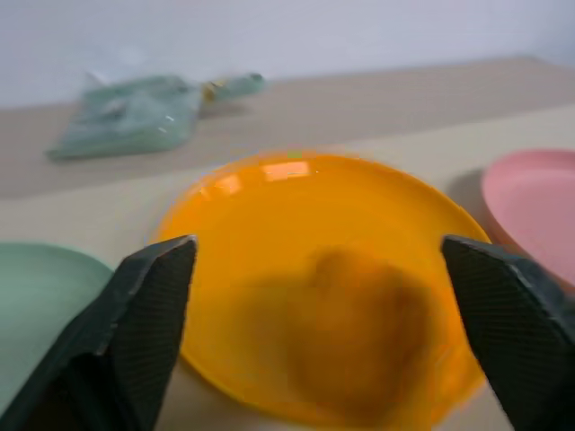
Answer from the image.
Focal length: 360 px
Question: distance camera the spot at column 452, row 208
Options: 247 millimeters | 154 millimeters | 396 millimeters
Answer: 247 millimeters

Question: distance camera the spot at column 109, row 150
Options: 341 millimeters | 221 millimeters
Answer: 341 millimeters

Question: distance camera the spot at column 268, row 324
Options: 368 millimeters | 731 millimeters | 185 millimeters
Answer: 185 millimeters

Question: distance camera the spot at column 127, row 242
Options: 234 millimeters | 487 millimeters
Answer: 234 millimeters

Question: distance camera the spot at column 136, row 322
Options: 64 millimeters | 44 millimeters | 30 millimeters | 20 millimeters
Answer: 64 millimeters

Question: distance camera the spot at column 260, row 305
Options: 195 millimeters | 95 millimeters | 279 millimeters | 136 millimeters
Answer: 195 millimeters

